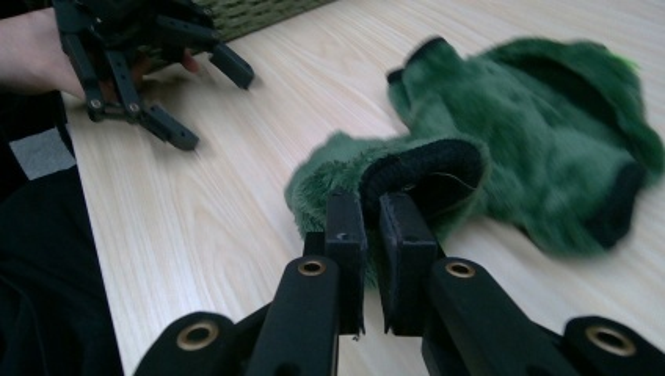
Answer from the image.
> What's the distance from my viewpoint to the spot at (585, 18)?
31.9 cm
> Depth reading at the spot at (287, 149)?
26.2 cm
> hey which is further back, the spot at (305, 90) or the spot at (651, 180)
the spot at (305, 90)
> Estimate the true distance between the spot at (460, 82) and the spot at (585, 18).
20.7 cm
> Report the depth value at the spot at (554, 77).
25.4 cm
> Which has the larger distance to the camera, the spot at (460, 82) or the spot at (141, 79)?
the spot at (141, 79)
